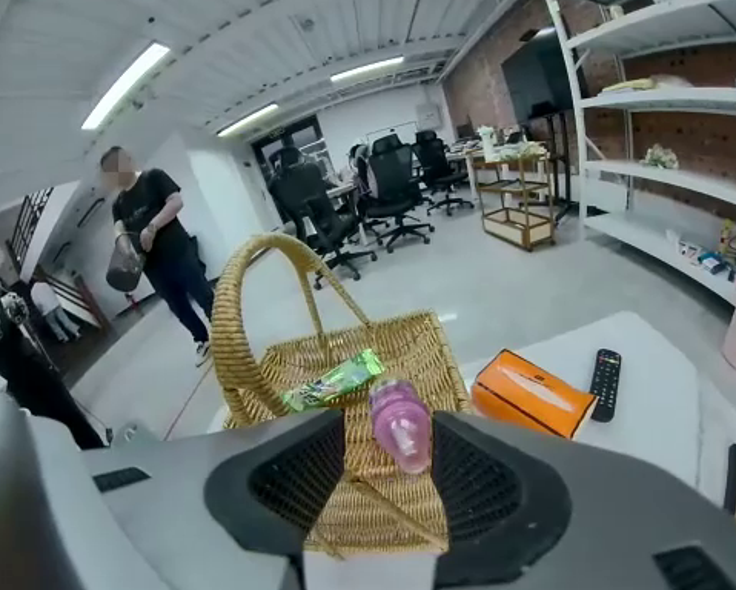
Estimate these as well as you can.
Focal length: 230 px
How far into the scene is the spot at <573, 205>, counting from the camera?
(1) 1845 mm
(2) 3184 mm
(1) 1845 mm
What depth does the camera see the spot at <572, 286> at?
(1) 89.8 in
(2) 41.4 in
(2) 41.4 in
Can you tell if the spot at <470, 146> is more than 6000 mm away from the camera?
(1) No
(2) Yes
(1) No
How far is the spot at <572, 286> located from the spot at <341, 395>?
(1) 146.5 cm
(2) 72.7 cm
(1) 146.5 cm
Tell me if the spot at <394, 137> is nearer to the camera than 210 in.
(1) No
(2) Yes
(2) Yes
